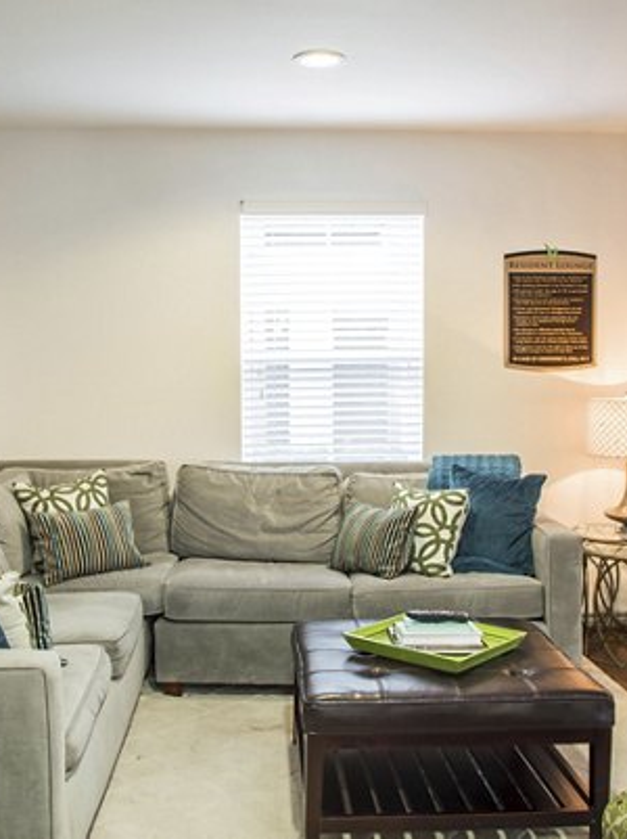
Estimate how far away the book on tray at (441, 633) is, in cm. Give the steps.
Endpoints: (388, 630), (482, 637)
Real size: about 28.2 cm
Size in the image = sqrt((482 - 388)^2 + (637 - 630)^2) = 94 px
Focal length: about 970 px
Depth = focal length * real size / size in the image = 970 * 28.2 / 94 = 291.0 cm
